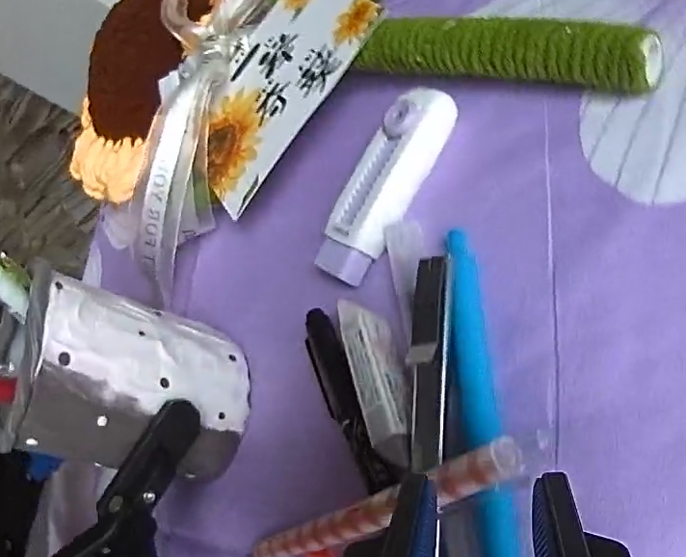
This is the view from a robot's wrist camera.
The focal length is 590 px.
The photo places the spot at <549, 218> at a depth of 17.4 centimeters.
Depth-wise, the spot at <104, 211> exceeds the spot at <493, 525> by 31.8 centimeters.
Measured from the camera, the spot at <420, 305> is 17.4 centimeters away.
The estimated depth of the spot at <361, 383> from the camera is 18.3 centimeters.
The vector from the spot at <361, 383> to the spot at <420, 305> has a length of 3.1 centimeters.
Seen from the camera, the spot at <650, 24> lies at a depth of 17.2 centimeters.
